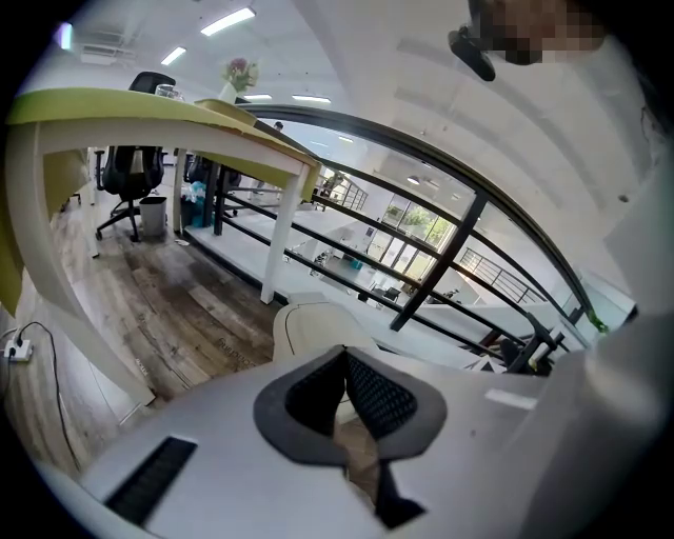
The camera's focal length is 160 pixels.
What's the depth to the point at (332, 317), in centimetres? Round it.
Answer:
40 centimetres
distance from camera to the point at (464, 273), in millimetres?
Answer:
663 millimetres
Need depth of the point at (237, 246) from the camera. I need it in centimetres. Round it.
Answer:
102 centimetres
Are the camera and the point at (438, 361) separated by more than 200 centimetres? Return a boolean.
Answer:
false
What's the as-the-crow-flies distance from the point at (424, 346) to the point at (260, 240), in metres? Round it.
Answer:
1.22 metres
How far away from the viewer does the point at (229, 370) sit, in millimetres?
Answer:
476 millimetres
